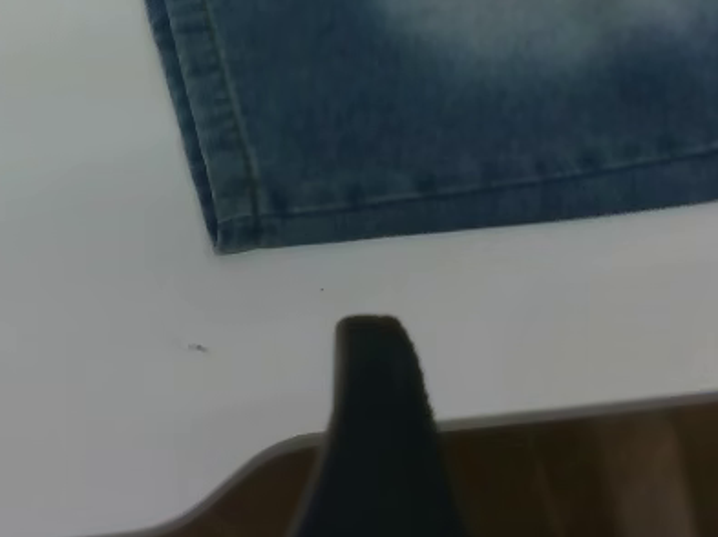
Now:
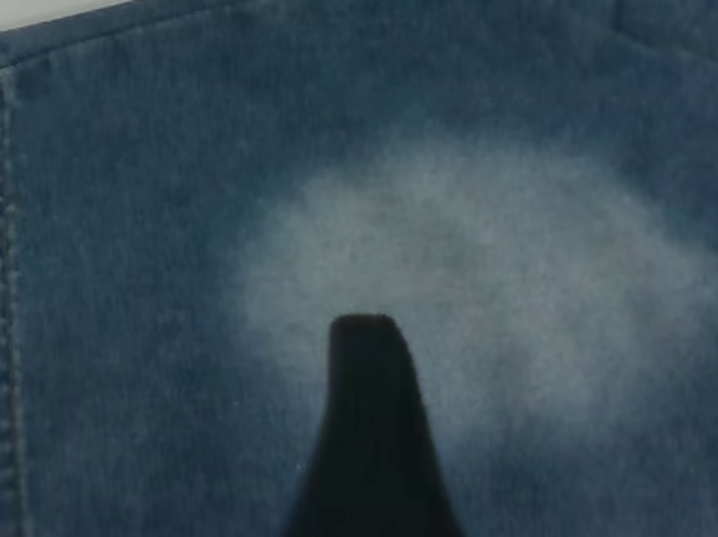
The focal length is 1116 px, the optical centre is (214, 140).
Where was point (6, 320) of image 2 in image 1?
[210, 33]
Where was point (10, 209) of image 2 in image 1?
out of view
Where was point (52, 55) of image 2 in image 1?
out of view
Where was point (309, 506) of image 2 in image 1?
on the gripper
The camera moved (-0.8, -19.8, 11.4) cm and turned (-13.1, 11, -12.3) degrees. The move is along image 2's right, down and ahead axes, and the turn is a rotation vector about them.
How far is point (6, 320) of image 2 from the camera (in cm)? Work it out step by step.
In image 1: (210, 33)
Lens distortion: small
Corrected for the turn = (210, 33) rotated by (13.1, -11, 12.3) degrees = (41, -260)
Shift in y = -260 - 320 = -580 px
Pixels from centre = -260 - 140 = -400 px
Depth = (focal length × move down - pixels from centre × move ahead) / shift = (1116 × (-19.8) - (-400) × 11.4) / (-580) = (-22096.8 - (-4560)) / (-580) = -17536.8 / (-580) = 30.2 cm
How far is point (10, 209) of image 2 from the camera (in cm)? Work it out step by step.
In image 1: out of view, so can't triangulate
Depth by eye ≈ 30.4 cm
